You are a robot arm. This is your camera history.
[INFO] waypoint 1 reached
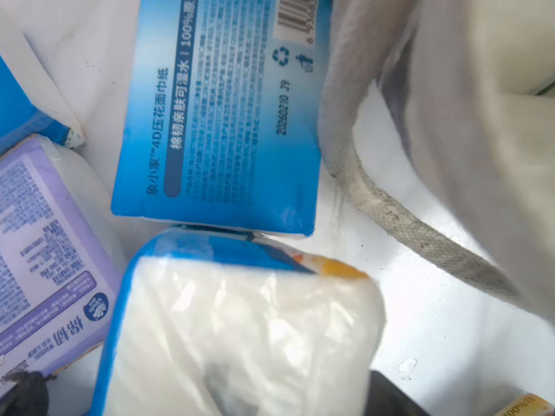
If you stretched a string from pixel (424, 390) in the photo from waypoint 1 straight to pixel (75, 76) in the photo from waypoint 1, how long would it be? 283mm.
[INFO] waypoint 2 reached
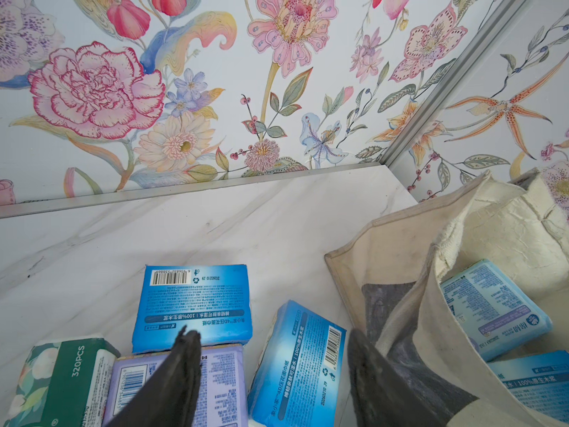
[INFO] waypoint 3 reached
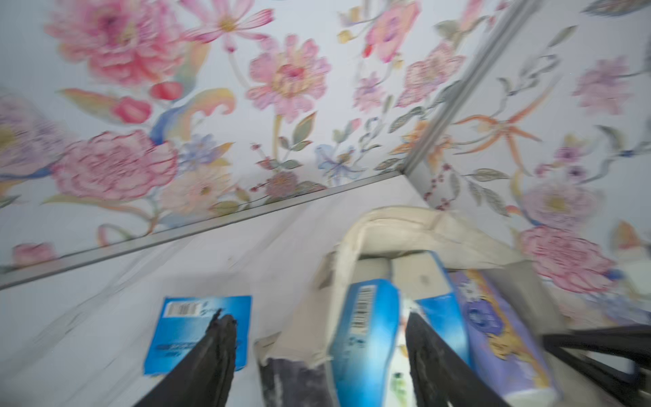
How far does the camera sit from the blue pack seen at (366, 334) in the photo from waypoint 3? 206mm.
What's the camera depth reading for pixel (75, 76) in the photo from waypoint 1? 183mm.
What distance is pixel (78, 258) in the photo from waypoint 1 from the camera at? 133mm.
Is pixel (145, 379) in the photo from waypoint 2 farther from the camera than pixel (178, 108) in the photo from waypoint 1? Yes.
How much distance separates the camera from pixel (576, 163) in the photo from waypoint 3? 472mm.
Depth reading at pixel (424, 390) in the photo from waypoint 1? 216mm.
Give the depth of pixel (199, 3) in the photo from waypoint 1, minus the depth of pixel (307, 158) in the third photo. -435mm.
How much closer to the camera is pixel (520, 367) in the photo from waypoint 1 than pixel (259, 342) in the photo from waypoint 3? 176mm.
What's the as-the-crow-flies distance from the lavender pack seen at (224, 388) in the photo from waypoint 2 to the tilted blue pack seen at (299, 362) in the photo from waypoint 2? 89mm.
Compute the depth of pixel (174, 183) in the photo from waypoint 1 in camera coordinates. 127mm.
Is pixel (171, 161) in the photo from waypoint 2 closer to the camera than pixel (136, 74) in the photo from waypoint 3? No.
